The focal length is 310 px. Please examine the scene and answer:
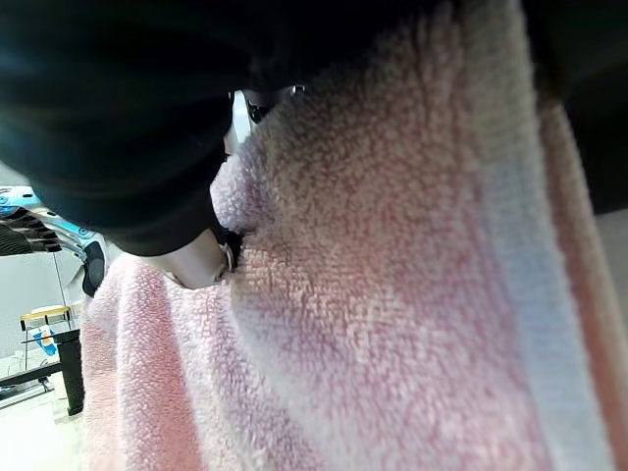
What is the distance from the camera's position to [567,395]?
65 millimetres

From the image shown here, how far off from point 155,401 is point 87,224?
8.8cm

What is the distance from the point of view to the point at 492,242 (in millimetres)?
70

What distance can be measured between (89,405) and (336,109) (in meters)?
0.187

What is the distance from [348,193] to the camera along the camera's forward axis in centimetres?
8.5

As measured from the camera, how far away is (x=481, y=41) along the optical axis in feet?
0.207

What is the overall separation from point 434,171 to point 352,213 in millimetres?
23

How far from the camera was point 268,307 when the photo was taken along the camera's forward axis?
4.02 inches

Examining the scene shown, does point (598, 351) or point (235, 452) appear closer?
point (598, 351)

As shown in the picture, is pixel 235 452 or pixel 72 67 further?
pixel 235 452

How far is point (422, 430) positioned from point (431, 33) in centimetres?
9.7

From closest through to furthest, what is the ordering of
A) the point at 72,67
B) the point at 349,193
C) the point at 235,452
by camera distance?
1. the point at 72,67
2. the point at 349,193
3. the point at 235,452

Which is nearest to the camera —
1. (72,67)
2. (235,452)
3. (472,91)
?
(72,67)

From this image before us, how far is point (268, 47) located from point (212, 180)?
3.2 centimetres

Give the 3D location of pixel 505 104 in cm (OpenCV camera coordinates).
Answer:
(4.2, -2.9, 6.3)

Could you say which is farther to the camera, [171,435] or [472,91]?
[171,435]

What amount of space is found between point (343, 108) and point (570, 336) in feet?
0.237

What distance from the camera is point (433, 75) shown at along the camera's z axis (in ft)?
0.224

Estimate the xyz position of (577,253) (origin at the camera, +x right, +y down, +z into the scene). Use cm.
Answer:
(5.8, 0.1, 6.4)

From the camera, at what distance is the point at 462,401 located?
0.256ft

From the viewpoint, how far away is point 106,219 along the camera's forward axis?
70mm

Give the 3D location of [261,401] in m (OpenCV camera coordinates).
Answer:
(-0.013, 0.053, 0.108)

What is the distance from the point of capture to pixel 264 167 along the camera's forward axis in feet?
0.324
